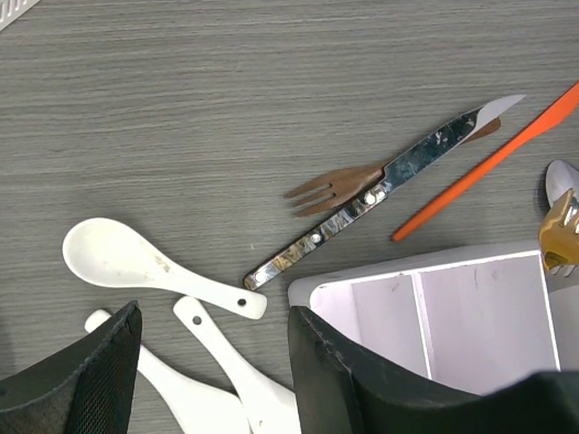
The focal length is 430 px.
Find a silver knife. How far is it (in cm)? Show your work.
Pixel: (459, 129)
Edges: (244, 285), (502, 97)
Apparent span = sqrt((502 - 244)^2 + (285 - 97)^2) = 319 px
Real span: about 22.5 cm
Depth = focal length * real span / apparent span = 430 * 22.5 / 319 = 30.3 cm
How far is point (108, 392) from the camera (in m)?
0.106
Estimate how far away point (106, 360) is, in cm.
10.4
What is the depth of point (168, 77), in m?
0.295
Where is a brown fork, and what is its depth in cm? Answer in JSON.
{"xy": [333, 188], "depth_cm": 30.0}
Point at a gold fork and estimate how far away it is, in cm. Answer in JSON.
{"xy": [559, 237], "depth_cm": 18.0}
